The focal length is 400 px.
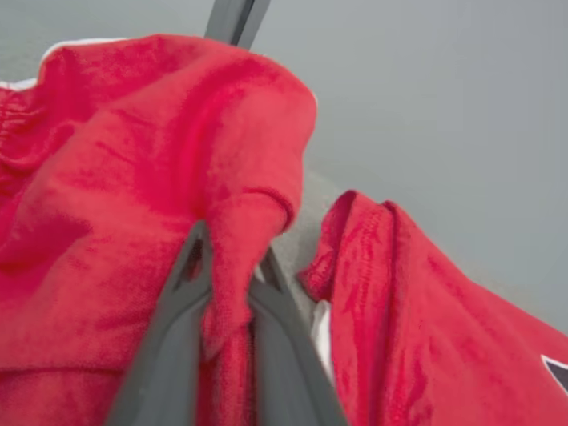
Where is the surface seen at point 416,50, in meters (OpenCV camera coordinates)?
(0.152, -0.189, 0.477)

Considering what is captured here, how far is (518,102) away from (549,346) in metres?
0.34

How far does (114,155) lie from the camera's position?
12.8cm

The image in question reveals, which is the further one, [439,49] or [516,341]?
[439,49]

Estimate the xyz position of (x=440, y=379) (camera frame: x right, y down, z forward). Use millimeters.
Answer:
(63, 68, 169)

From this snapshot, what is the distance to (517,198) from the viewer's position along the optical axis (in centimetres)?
56.9

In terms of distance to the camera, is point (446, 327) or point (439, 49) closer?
point (446, 327)

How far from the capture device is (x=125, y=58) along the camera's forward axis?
141 millimetres

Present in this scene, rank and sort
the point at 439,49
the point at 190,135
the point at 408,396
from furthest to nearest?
the point at 439,49
the point at 408,396
the point at 190,135

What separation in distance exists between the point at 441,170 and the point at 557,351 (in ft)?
1.16

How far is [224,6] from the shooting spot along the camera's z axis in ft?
1.61

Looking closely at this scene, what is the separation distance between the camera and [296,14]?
480 millimetres

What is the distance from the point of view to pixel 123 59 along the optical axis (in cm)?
14.1

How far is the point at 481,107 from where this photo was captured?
0.50 metres

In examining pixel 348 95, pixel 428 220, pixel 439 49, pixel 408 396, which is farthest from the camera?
pixel 428 220

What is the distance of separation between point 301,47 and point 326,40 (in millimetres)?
32

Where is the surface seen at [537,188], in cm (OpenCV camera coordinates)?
(32.4, -3.2, 55.2)

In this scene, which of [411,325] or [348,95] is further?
[348,95]

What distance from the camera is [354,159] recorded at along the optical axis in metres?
0.59

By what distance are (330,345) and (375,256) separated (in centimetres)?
5.5

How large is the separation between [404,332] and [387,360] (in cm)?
1.5

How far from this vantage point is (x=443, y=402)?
0.16 metres

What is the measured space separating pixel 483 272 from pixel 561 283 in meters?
0.11
